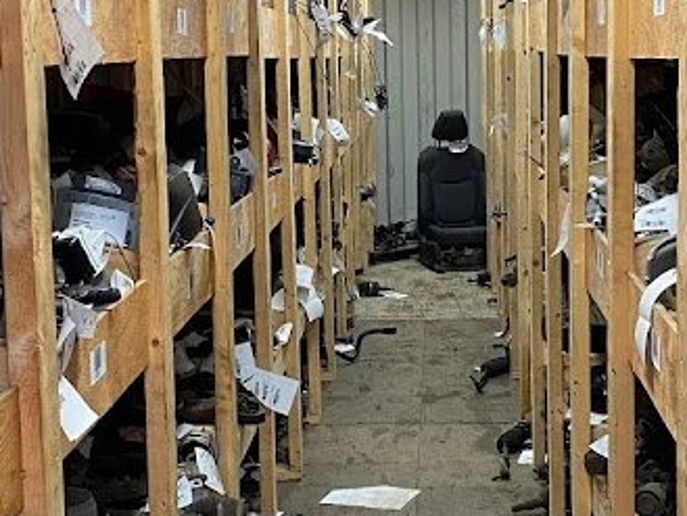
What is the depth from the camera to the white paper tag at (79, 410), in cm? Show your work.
Opposite edges: (58, 382), (93, 427)
Physical span across the line of sight ≈ 9.1 cm
Span in pixels = √((93 − 58)² + (427 − 382)²) = 57 px
Focal length ≈ 1340 px
Depth = focal length × physical span / span in pixels = 1340 × 9.1 / 57 = 213.9 cm
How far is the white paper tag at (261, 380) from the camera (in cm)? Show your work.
Opposite edges: (233, 350), (298, 400)
Physical span across the line of sight ≈ 23.9 cm
Span in pixels = √((298 − 233)² + (400 − 350)²) = 82 px
Depth = focal length × physical span / span in pixels = 1340 × 23.9 / 82 = 390.6 cm
